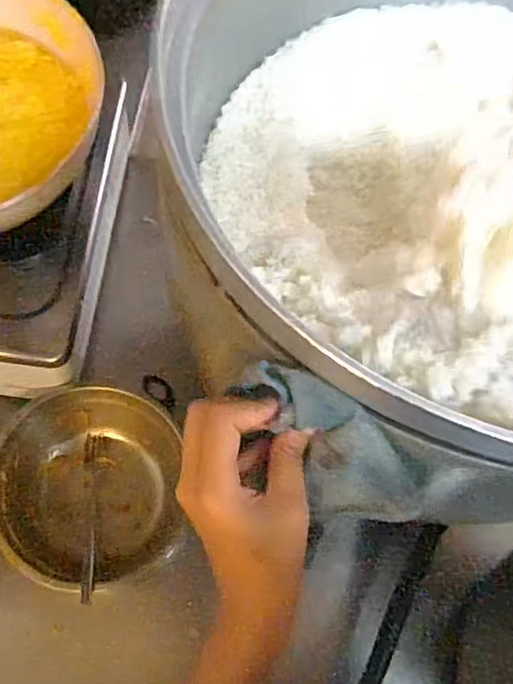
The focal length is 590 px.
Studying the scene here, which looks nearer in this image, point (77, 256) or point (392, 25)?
point (392, 25)

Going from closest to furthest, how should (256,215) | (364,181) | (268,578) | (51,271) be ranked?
(268,578), (256,215), (364,181), (51,271)

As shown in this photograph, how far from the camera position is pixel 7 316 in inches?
22.78

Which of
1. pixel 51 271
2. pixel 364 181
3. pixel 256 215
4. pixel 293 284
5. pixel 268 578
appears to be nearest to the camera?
pixel 268 578

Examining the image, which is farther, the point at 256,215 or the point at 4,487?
the point at 4,487

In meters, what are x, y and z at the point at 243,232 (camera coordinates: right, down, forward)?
(-0.013, -0.077, 0.455)

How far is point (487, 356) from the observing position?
332 mm

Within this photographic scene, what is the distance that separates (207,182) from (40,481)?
347 millimetres

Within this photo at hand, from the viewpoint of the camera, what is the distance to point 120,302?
0.752m

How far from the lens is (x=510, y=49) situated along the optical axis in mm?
577

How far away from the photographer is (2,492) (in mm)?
556

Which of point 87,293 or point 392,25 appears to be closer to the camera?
point 392,25

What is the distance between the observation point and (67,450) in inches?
24.40

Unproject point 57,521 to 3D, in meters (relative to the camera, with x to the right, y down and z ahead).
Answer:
(-0.215, 0.194, 0.595)

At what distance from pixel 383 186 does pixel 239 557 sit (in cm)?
36.5

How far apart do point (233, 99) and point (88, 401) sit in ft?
1.084

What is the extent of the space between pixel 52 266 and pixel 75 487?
0.239 m

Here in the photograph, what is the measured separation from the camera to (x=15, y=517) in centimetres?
56.1

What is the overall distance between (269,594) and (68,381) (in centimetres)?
39.1

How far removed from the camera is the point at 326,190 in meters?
0.556

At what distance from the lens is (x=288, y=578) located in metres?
0.317

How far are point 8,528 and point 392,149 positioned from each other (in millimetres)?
497

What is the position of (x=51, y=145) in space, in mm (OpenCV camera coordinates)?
(-208, -192, 605)
